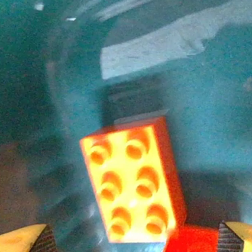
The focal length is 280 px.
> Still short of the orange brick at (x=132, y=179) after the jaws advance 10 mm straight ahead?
Yes.
